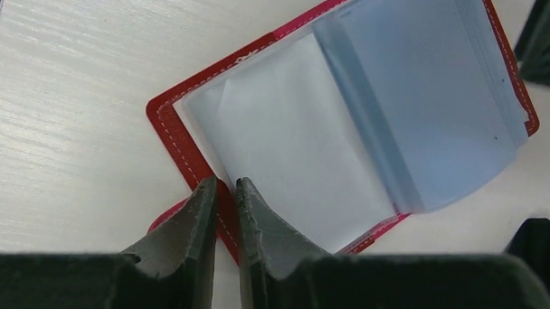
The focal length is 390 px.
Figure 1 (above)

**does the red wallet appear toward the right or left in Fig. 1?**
Right.

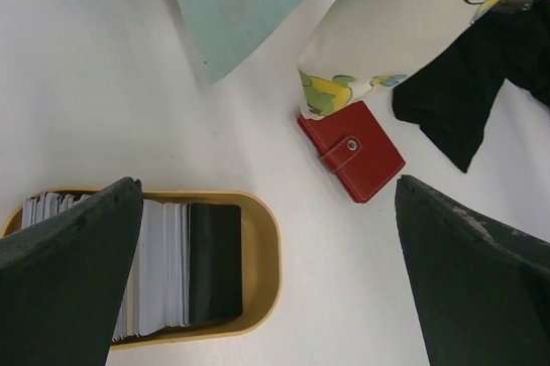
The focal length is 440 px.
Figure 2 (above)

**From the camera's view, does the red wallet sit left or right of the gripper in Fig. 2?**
Right.

